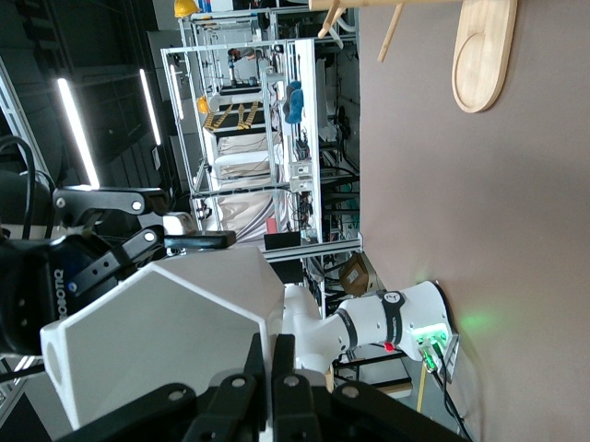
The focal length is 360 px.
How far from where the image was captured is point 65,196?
248mm

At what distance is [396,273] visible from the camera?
1.21 meters

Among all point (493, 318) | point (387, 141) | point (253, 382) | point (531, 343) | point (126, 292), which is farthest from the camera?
point (387, 141)

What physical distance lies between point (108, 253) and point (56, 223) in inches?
2.17

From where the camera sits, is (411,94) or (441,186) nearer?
(441,186)

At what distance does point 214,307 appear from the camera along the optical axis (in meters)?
0.21

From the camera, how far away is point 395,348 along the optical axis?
0.93 metres

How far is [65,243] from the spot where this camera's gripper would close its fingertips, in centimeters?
16.5

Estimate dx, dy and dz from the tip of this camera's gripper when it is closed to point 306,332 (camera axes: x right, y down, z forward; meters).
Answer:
(0.031, 0.182, 0.616)

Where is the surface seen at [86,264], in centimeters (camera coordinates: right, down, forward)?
(-14.1, 2.8, 23.7)

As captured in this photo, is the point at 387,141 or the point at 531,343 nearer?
the point at 531,343

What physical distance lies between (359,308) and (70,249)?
0.71 meters

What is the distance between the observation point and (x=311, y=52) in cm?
228.4

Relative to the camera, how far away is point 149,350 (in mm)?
174

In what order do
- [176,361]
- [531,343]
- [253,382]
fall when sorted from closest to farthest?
[253,382] < [176,361] < [531,343]

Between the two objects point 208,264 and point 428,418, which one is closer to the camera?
point 428,418

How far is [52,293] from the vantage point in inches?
9.32

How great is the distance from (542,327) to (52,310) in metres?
0.65

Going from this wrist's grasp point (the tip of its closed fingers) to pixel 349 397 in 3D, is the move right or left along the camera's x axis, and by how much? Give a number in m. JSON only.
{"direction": "right", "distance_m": 0.026}

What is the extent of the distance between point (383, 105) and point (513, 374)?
806 millimetres

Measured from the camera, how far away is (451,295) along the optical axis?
0.85m

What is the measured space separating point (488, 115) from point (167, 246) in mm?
607

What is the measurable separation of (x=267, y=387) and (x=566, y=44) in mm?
555

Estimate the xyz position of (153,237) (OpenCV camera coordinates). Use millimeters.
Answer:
(-93, 10, 230)

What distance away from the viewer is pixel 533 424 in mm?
614

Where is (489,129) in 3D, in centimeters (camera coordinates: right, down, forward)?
(33.7, -16.4, 62.2)

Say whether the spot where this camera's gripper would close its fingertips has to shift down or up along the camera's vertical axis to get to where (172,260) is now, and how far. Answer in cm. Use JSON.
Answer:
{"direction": "up", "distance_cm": 4.3}
